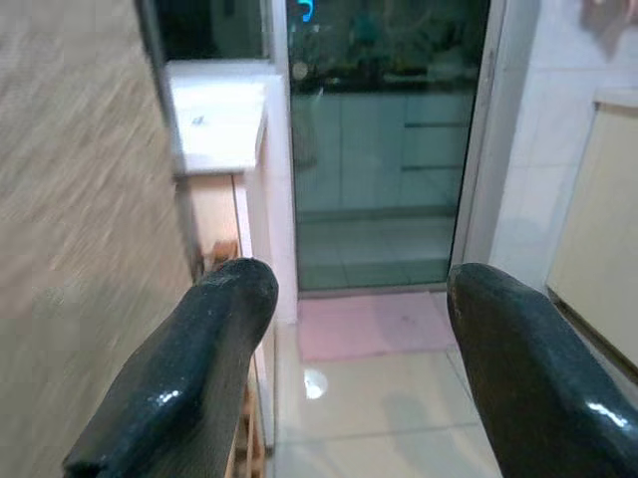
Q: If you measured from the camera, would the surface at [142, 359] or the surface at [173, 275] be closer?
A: The surface at [142, 359].
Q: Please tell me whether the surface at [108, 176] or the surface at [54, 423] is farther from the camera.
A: The surface at [108, 176].
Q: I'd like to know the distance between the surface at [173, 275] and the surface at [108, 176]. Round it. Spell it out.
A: Fourteen centimetres.
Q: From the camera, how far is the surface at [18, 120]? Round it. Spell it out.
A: Seventeen centimetres.
